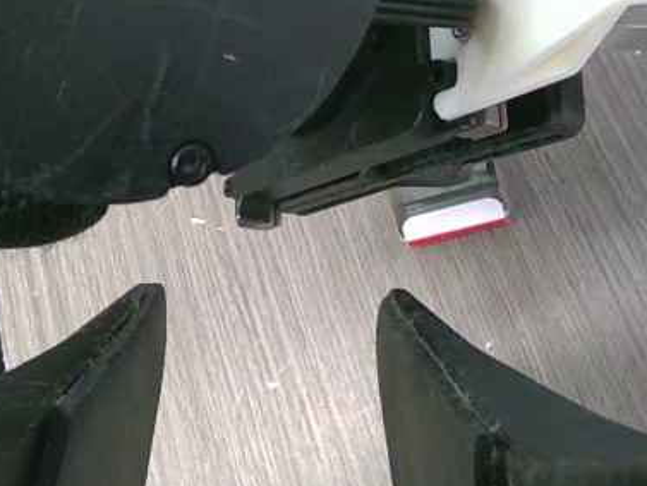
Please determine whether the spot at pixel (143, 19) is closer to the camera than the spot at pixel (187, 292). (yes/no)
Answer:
yes
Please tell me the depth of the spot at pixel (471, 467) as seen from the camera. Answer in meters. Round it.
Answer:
~0.08 m
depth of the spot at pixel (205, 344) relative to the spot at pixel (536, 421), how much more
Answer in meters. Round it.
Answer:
~0.23 m
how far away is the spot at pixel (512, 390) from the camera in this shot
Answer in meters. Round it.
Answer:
~0.09 m
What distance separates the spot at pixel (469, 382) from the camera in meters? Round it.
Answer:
~0.10 m
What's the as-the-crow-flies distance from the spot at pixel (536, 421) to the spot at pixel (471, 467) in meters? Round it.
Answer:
~0.01 m
